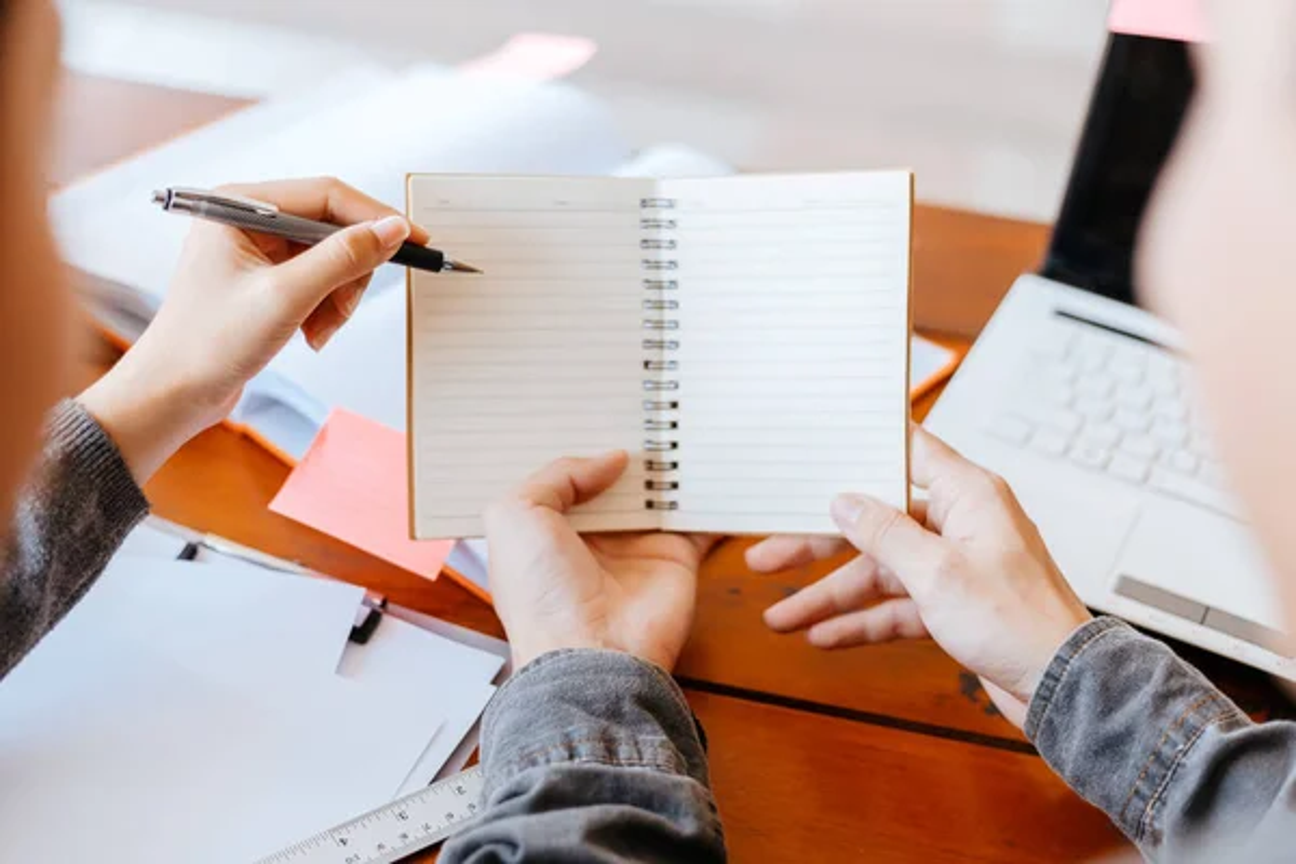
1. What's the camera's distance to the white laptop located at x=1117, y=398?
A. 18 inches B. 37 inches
B
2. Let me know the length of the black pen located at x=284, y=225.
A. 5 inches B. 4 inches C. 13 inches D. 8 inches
A
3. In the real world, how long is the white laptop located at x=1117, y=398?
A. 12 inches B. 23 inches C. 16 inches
A
